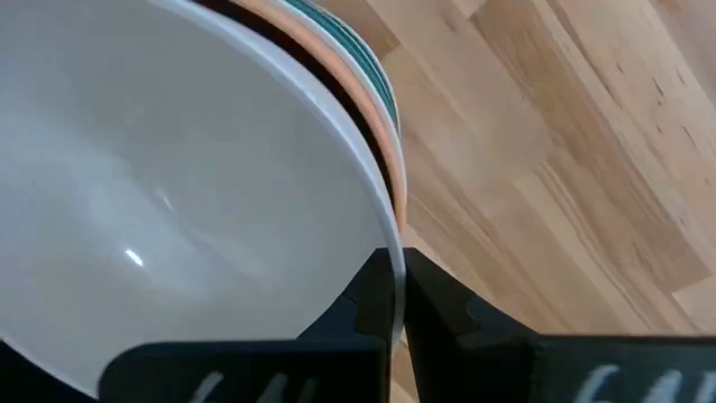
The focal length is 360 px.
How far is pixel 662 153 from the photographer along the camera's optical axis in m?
0.263

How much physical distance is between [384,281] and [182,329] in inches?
3.92

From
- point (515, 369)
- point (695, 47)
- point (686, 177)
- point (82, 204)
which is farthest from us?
point (686, 177)

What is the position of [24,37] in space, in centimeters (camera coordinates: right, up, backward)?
(-9.5, 4.6, -10.1)

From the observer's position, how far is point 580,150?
0.270m

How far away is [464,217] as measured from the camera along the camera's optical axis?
303 millimetres

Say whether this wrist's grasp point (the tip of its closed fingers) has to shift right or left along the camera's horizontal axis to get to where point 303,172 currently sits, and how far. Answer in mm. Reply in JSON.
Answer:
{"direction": "left", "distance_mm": 30}

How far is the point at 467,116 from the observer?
271 millimetres

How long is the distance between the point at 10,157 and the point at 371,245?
0.389 ft

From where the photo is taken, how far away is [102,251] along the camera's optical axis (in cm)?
13.4

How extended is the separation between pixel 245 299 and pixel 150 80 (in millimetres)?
84

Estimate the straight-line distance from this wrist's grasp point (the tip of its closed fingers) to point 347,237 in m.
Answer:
0.021

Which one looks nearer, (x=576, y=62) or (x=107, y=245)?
(x=107, y=245)

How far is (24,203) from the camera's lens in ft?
0.397

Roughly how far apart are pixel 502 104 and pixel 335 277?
0.661 ft

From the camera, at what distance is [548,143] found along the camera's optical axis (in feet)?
0.888

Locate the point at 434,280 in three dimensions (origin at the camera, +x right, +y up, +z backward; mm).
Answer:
(16, -17, -82)

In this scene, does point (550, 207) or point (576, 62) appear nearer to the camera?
point (576, 62)

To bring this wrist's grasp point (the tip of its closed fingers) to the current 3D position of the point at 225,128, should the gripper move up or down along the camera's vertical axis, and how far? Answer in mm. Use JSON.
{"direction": "up", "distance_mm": 43}

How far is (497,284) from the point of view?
1.065ft

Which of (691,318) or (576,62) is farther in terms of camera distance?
(691,318)

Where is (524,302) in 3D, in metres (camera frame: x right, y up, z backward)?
(0.145, -0.090, -0.328)

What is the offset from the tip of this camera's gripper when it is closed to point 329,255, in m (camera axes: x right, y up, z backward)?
(-0.023, 0.000, -0.018)

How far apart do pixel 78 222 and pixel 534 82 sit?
0.894 ft

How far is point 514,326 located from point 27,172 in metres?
0.151

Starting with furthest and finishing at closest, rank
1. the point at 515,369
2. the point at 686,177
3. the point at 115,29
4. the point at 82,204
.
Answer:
the point at 686,177 → the point at 82,204 → the point at 115,29 → the point at 515,369

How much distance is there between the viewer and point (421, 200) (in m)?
0.302
